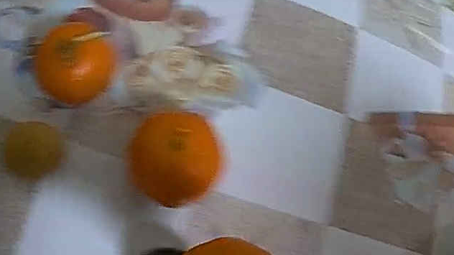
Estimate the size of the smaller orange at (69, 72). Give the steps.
Physical size ≈ 3.6 cm
Endpoints: (56, 101), (92, 26)
Size in the image = sqrt((92 - 56)^2 + (101 - 26)^2) = 83 px
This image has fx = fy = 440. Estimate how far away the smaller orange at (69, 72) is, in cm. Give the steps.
Distance from the camera = focal length * physical size / size in the image = 440 * 3.6 / 83 = 19.1 cm
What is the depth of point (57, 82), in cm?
17.7
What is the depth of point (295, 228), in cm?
20.5
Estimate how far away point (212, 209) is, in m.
0.199
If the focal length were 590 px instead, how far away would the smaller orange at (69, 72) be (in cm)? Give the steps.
Distance from the camera = focal length * physical size / size in the image = 590 * 3.6 / 83 = 25.6 cm
